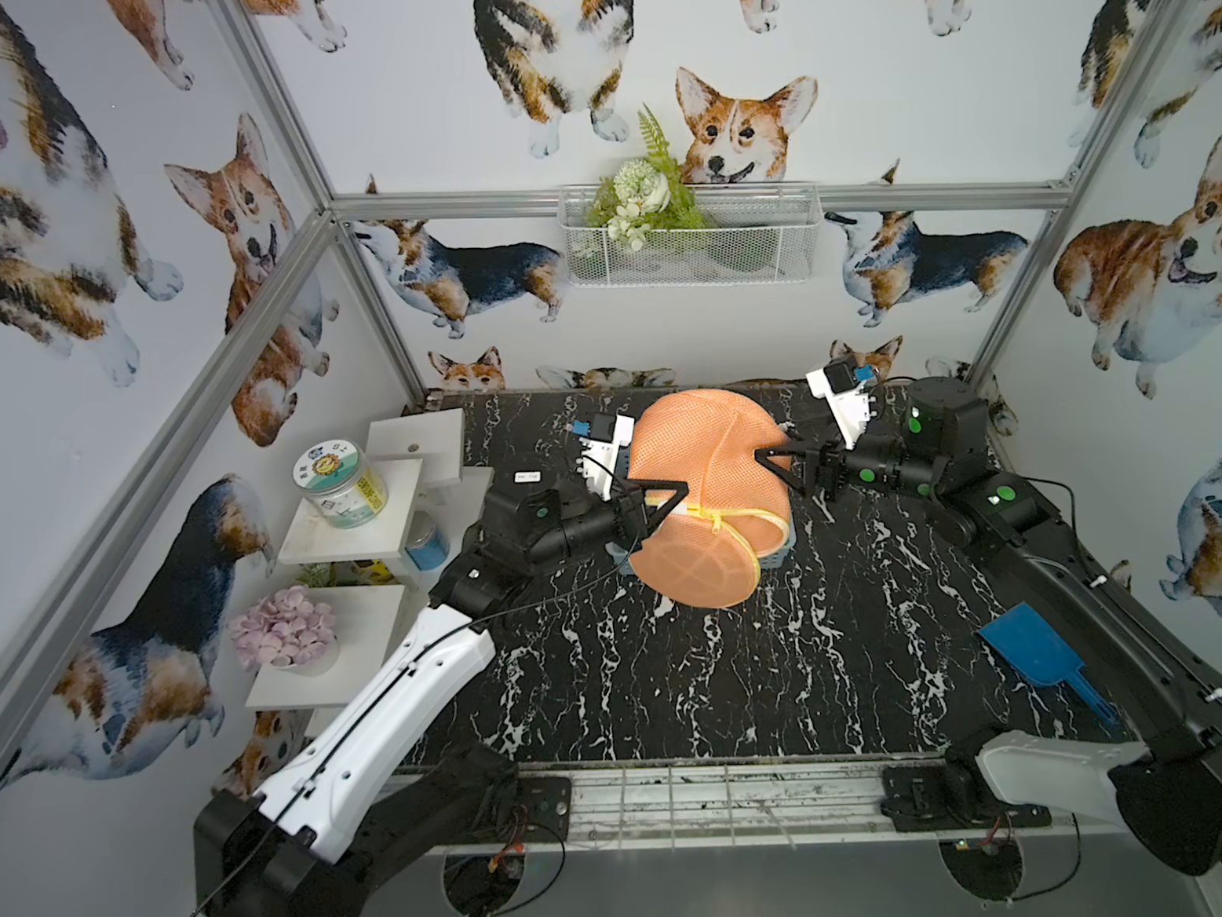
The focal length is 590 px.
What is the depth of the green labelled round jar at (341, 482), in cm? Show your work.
True span: about 8.7 cm
Endpoints: (315, 508), (367, 456)
Span in pixels = sqrt((367 - 315)^2 + (508 - 456)^2) = 74 px
Depth = focal length * true span / span in pixels = 590 * 8.7 / 74 = 69.4 cm
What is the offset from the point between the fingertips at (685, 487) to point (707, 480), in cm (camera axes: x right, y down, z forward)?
2.5, -0.8, 0.1
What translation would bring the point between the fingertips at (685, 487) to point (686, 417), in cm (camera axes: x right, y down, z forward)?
0.0, -8.0, -3.3
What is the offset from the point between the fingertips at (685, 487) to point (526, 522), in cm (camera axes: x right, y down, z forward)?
-14.8, 2.0, -14.2
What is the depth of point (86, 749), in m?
0.545
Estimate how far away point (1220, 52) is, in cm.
71.9
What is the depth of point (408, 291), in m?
1.080
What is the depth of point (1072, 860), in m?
0.718
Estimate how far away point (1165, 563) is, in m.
0.810
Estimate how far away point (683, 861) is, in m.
0.742
